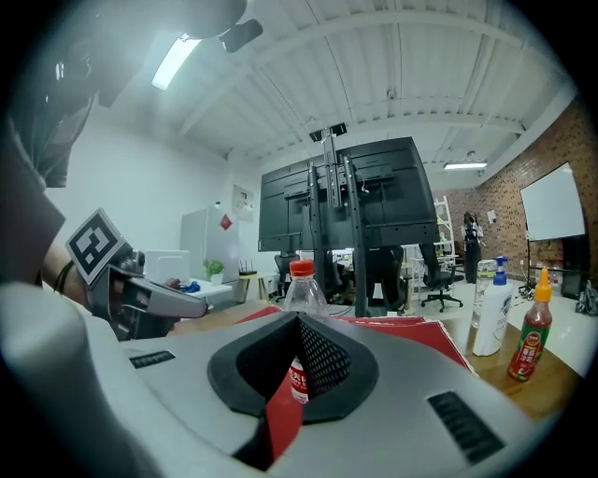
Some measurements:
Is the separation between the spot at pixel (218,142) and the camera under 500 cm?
Yep

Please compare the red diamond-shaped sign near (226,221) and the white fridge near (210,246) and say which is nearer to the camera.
The white fridge

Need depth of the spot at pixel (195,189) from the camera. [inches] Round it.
71 in

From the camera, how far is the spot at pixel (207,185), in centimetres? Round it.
199 cm

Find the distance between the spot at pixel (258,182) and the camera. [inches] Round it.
113 in

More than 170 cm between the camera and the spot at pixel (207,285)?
Nope

